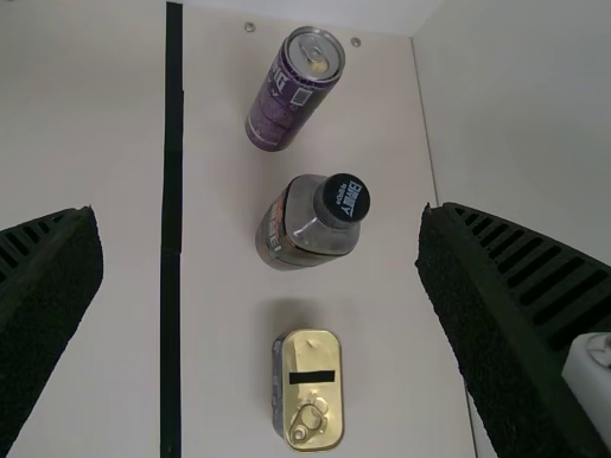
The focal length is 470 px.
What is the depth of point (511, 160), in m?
0.464
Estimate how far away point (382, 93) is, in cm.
59.4
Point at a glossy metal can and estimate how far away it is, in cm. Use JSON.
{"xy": [291, 100], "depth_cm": 41.2}
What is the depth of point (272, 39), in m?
0.566
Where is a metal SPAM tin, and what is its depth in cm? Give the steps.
Location: (318, 361)
Edges: (273, 390), (342, 390)
Size in pixels = 342 − 273 = 69 px
True size ≈ 6.2 cm
Distance from the camera = focal length × true size ÷ size in pixels = 470 × 6.2 ÷ 69 = 42.2 cm
